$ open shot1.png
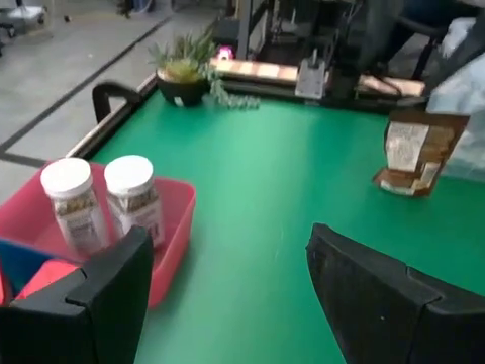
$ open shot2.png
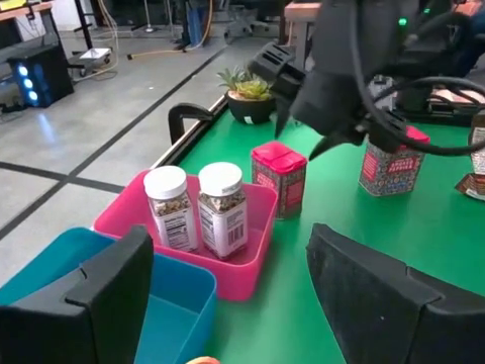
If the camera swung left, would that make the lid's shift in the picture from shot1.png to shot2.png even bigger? yes
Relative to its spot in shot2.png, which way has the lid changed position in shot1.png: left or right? left
